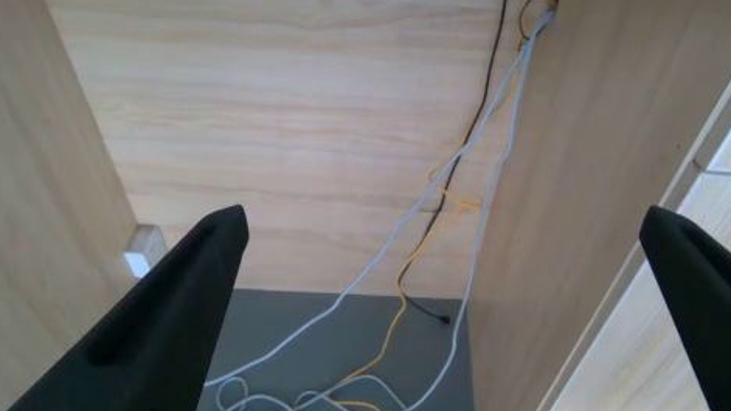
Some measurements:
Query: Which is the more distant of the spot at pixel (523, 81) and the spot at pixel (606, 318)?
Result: The spot at pixel (523, 81)
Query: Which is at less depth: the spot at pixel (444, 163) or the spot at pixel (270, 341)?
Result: The spot at pixel (444, 163)
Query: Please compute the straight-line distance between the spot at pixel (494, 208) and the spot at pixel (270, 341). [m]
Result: 0.566 m
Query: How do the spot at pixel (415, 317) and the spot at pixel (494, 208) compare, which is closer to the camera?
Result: The spot at pixel (494, 208)
